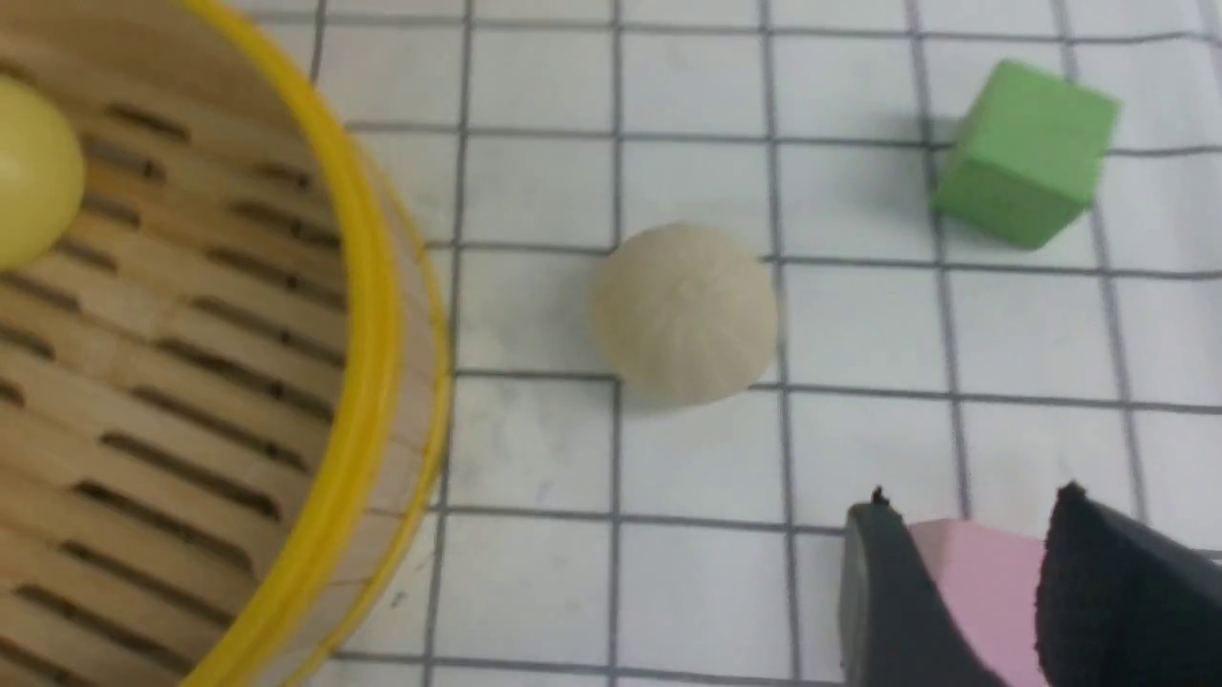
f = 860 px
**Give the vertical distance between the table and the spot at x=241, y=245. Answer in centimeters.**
2.6 cm.

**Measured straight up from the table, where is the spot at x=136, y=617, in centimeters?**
2.7 cm.

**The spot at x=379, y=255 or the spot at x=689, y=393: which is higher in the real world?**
The spot at x=379, y=255.

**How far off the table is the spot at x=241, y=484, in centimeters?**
2.7 cm.

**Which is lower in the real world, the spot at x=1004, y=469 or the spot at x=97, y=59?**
The spot at x=1004, y=469.

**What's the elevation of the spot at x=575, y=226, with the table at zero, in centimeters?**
0.0 cm.

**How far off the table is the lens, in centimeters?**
24.6 cm.

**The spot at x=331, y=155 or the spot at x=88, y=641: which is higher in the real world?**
The spot at x=331, y=155.

